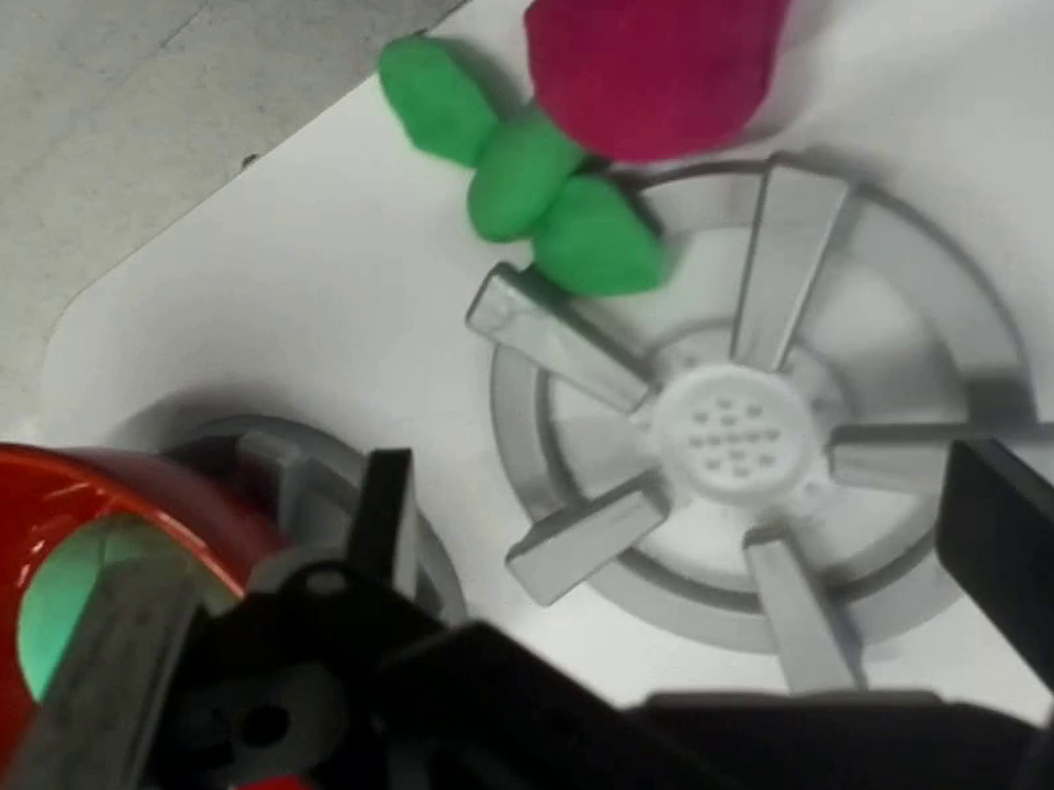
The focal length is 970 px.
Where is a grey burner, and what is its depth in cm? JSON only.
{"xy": [735, 433], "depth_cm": 24.1}
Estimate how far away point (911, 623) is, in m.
0.244
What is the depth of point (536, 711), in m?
0.088
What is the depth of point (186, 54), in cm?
80.8
